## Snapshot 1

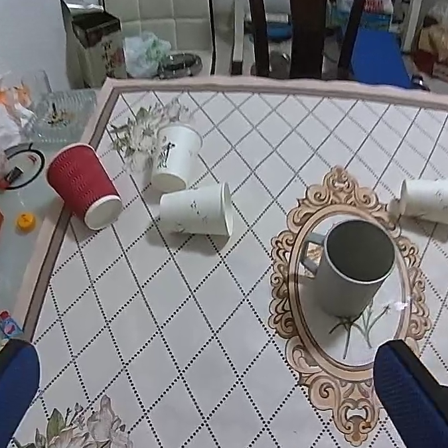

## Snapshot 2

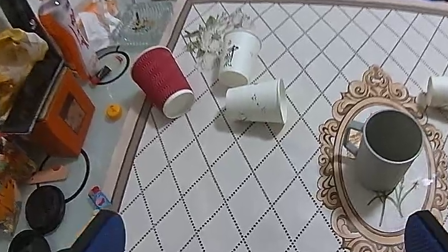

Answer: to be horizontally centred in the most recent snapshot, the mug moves left.
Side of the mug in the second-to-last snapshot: right.
